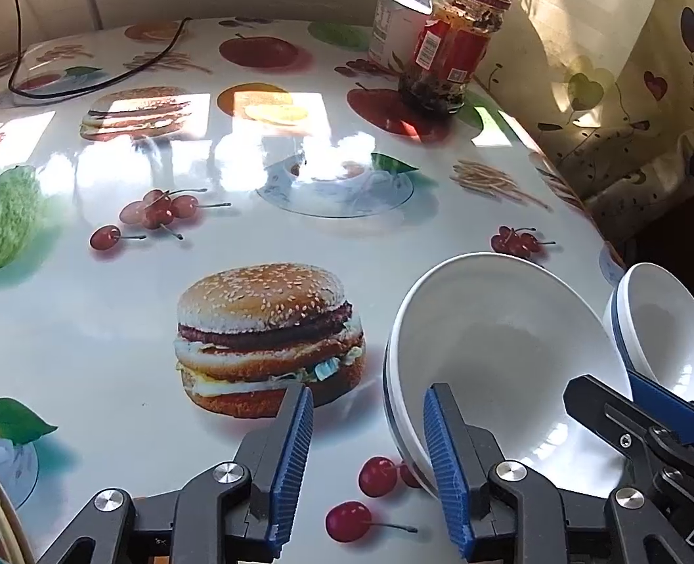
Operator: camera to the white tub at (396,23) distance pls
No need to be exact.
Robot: Approx. 0.34 m
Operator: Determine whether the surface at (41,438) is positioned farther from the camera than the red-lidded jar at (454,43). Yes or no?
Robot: No
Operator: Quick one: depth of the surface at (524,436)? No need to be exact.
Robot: Approx. 0.15 m
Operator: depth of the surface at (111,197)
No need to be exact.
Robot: Approx. 0.22 m
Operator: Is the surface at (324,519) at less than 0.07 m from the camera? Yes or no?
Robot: No
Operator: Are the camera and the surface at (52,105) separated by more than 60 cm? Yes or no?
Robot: No
